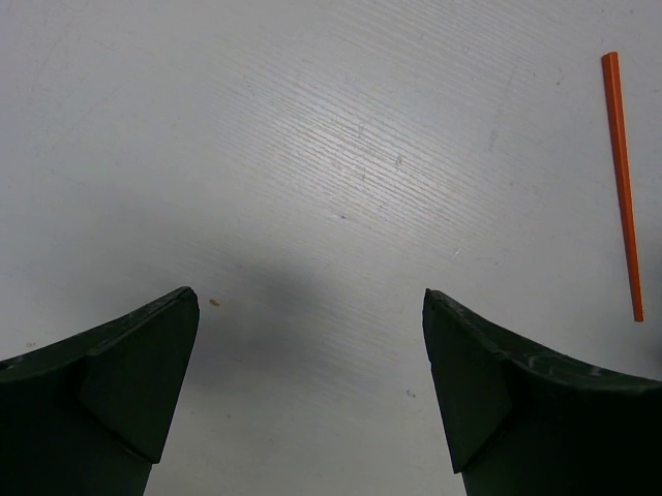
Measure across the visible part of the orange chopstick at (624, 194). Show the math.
Actual size: about 18.6 cm
Edge pixels: (609, 53), (638, 321)
Apparent size = sqrt((638 - 609)^2 + (321 - 53)^2) = 270 px
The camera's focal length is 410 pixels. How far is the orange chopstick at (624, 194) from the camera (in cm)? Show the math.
Depth = focal length * actual size / apparent size = 410 * 18.6 / 270 = 28.2 cm
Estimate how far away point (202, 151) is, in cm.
25.4
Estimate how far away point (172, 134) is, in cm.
25.2
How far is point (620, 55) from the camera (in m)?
0.267
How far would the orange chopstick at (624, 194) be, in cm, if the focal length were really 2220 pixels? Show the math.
Depth = focal length * actual size / apparent size = 2220 * 18.6 / 270 = 152.9 cm
